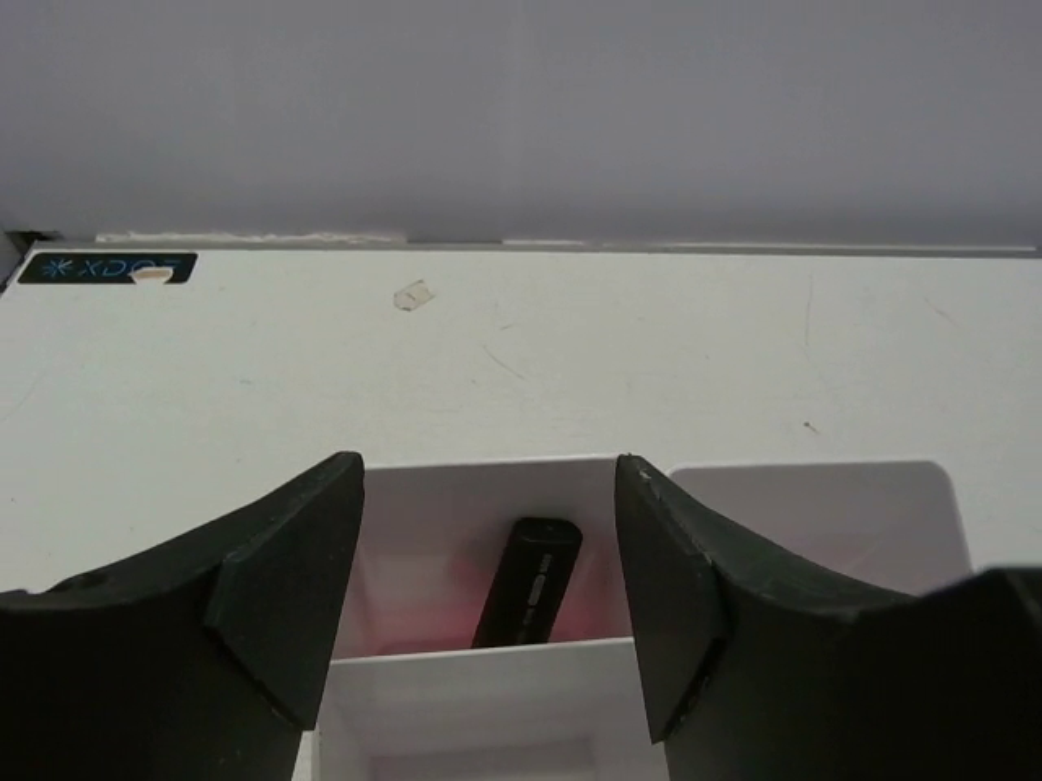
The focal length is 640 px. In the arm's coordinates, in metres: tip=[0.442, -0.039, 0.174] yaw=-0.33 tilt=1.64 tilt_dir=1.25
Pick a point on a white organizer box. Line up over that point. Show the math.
White organizer box: at (420, 706)
Going straight down, the gripper lands at: (467, 703)
Error right in the image: about -0.015 m
Error up in the image: about -0.025 m
Image right, in the arm's axes = (cos(yaw), sin(yaw)) = (cos(-0.33), sin(-0.33)) = (0.946, -0.324)
Image up, in the arm's axes = (-sin(yaw), cos(yaw)) = (0.324, 0.946)
Move = error right * image right + error up * image up = -0.015 * (0.946, -0.324) + (-0.025) * (0.324, 0.946) = (-0.022, -0.019) m
Target = tip + move = (0.442, -0.039) + (-0.022, -0.019) = (0.420, -0.058) m
Distance to move = sqrt((-0.022)^2 + (-0.019)^2) = 0.029 m
Lined up before moving (within 0.02 m)? 0.029 >= 0.02, so no
